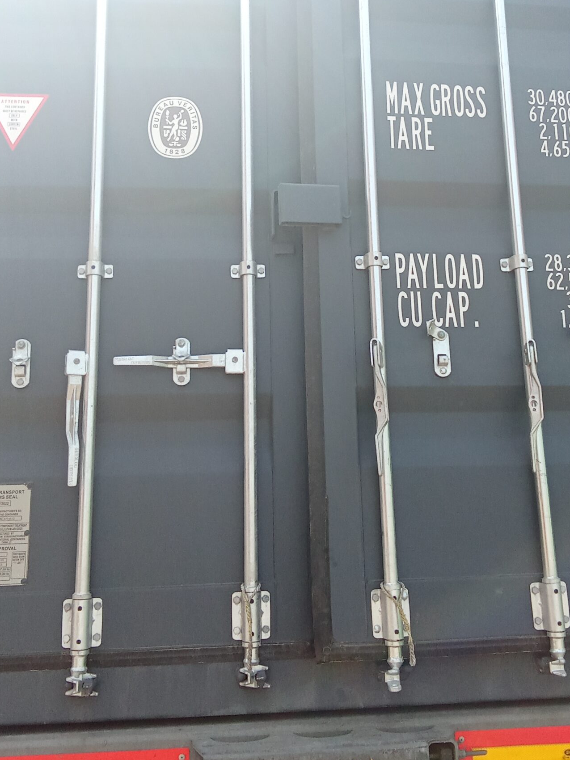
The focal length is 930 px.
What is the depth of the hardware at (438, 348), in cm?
250.2
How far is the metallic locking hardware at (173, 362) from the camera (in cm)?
249.0
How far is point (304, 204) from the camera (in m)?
2.533
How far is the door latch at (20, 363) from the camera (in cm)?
245.6
